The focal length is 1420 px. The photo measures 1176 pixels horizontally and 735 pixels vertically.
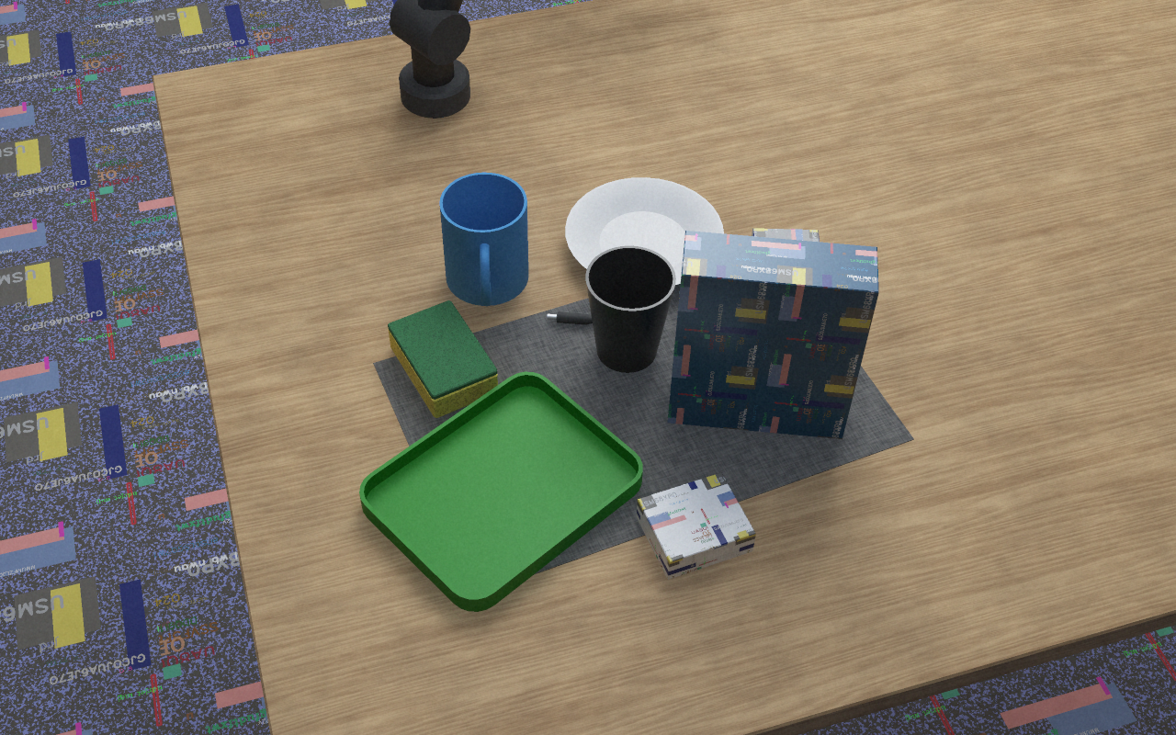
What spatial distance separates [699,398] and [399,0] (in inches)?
23.74

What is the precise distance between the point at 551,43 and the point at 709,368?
0.628 meters

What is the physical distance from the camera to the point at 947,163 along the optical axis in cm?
163.2

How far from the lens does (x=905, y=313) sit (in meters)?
1.478

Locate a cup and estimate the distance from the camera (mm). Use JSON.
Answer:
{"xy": [628, 288], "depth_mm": 1418}

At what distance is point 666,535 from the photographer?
49.55 inches

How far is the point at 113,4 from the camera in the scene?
3092 millimetres

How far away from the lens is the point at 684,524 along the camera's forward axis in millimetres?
1266

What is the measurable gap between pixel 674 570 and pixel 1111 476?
435mm

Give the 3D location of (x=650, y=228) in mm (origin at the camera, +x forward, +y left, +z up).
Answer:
(1547, -67, 151)

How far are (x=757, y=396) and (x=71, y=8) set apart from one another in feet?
7.572

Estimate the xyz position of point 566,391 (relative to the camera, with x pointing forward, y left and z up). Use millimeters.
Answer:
(1401, 21, -24)

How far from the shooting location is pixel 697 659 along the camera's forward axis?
121.4 cm

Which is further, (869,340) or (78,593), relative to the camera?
(78,593)

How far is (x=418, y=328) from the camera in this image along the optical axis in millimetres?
1405

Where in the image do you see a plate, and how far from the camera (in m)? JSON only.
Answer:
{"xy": [638, 219], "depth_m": 1.557}

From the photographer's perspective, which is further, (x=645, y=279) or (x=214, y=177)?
(x=214, y=177)

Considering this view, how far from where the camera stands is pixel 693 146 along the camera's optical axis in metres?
1.644

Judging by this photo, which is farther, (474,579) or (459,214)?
(459,214)
